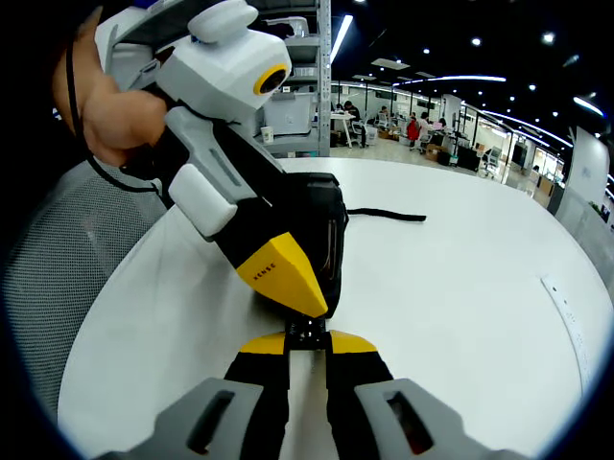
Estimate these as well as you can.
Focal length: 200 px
1. What's the depth to the point at x=381, y=129 (m)? Number only.
5.017
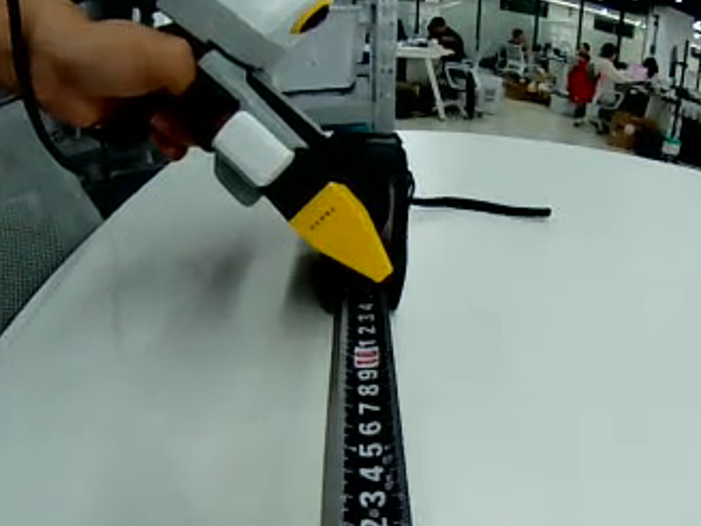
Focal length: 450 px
2. What's the depth to the point at x=548, y=300 (m)? Number only.
0.251
